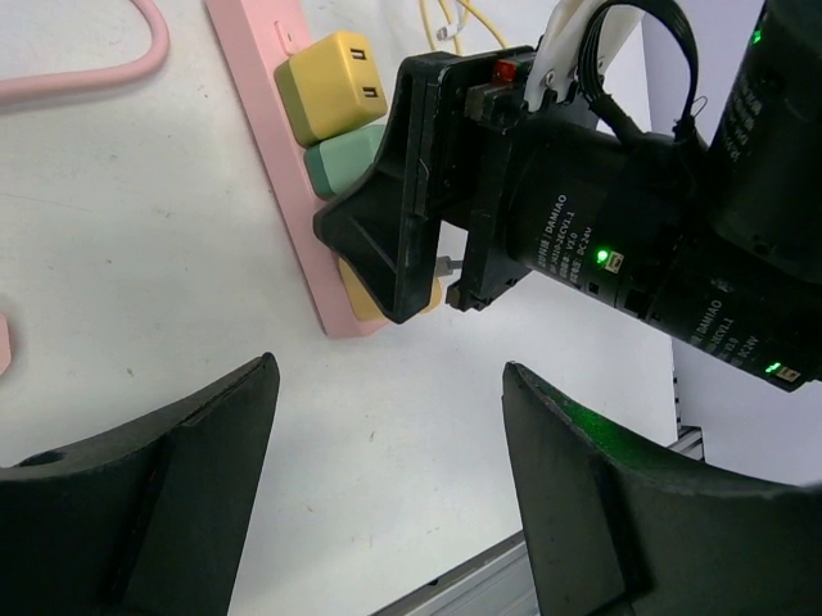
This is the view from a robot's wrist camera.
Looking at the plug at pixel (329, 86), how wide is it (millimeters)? 51 mm or so.
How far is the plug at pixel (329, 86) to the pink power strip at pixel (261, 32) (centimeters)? 5.1 cm or so.
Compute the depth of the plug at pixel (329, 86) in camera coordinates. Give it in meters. 0.241 m or so.
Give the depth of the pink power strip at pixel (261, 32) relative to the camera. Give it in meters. It's 0.253 m away.
